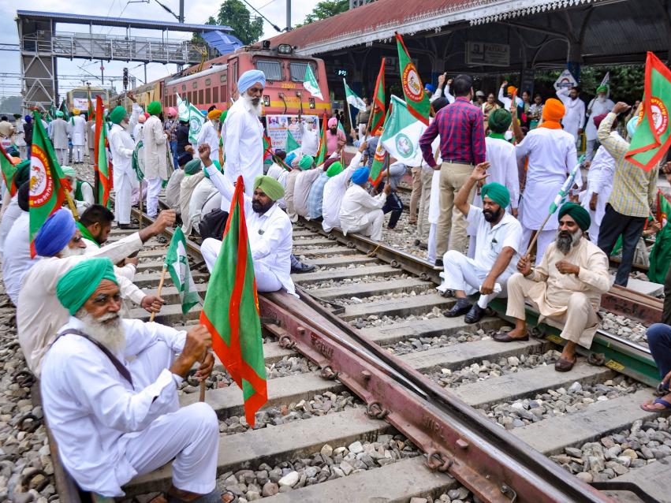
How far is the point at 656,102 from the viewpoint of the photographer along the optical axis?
4424 millimetres

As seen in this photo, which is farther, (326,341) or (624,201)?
(624,201)

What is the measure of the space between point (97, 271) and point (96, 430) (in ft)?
2.29

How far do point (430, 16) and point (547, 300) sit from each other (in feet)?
31.2

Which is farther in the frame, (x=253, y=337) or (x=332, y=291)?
(x=332, y=291)

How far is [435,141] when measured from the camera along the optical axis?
7.89 metres

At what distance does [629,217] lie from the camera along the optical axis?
252 inches

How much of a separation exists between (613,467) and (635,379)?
1.25 metres

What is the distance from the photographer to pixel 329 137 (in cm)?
1281

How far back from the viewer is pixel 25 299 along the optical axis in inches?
142

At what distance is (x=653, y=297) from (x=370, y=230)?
3.70 metres

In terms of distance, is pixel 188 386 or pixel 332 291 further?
pixel 332 291

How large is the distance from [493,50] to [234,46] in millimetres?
10434

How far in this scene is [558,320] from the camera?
15.8 ft

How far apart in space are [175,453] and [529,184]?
510 centimetres

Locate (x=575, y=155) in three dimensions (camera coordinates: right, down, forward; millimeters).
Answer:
(2612, -1040, 6309)

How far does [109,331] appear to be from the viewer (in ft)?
8.64

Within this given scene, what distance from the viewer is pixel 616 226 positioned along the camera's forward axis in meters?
6.53

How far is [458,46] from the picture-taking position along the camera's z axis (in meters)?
18.2

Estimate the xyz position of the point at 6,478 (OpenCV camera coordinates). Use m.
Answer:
(-1.72, 1.18, 3.06)

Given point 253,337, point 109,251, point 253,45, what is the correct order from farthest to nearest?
point 253,45 > point 109,251 > point 253,337

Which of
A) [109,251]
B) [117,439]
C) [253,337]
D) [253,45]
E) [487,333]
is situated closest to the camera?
[117,439]

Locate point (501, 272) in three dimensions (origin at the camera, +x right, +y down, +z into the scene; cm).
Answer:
(148, 19, 519)
